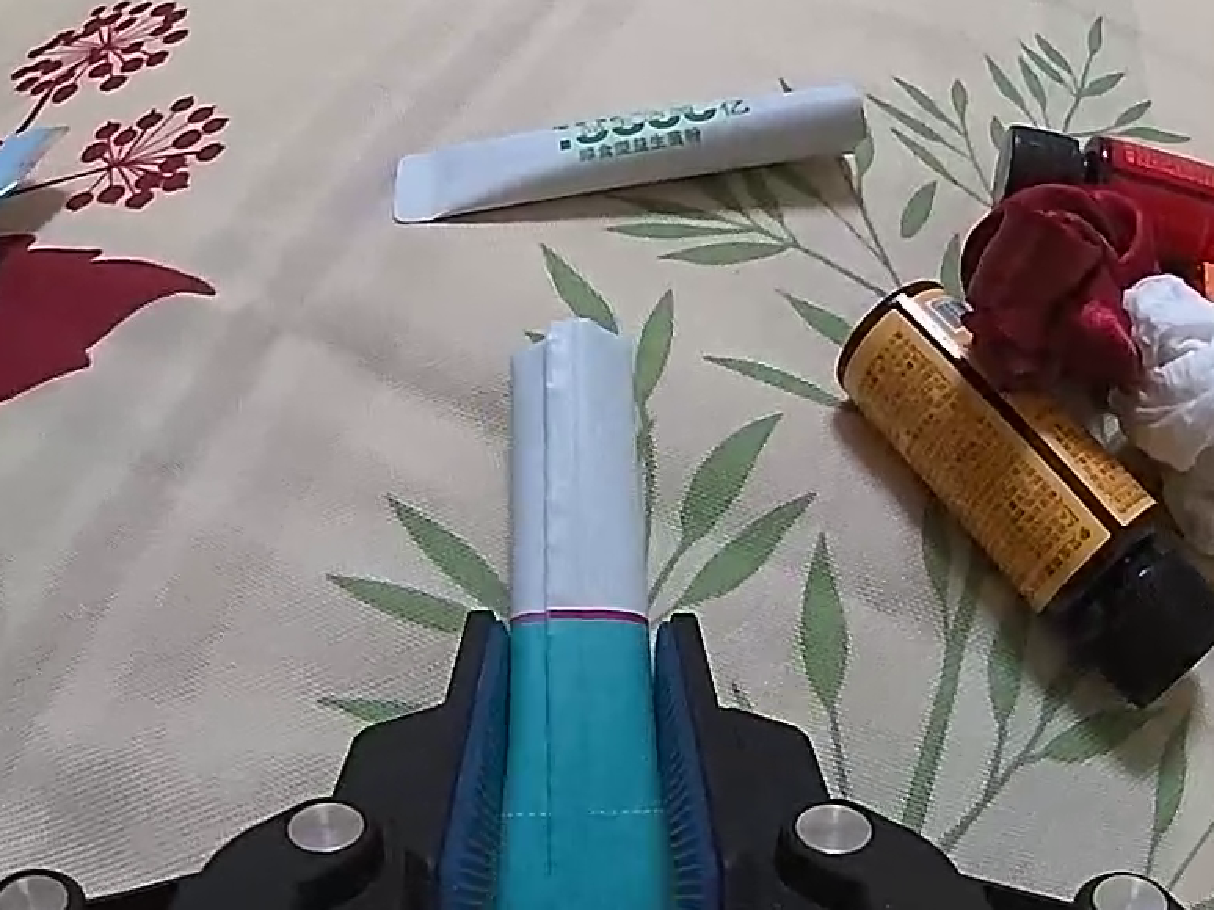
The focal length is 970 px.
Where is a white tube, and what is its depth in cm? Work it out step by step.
Position in the image: (631, 152)
Edges: (393, 188), (862, 113)
Span in the image = sqrt((862 - 393)^2 + (188 - 113)^2) = 475 px
Actual span: about 9.6 cm
Depth = focal length * actual span / span in the image = 970 * 9.6 / 475 = 19.6 cm
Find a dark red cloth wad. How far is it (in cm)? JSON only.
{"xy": [1054, 275], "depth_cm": 12.0}
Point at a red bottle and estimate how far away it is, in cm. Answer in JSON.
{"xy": [1203, 204], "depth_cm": 16.1}
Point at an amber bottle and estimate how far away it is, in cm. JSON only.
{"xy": [1015, 479], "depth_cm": 12.5}
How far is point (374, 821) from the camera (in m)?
0.077
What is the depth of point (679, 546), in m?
0.141
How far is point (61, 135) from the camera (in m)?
0.215
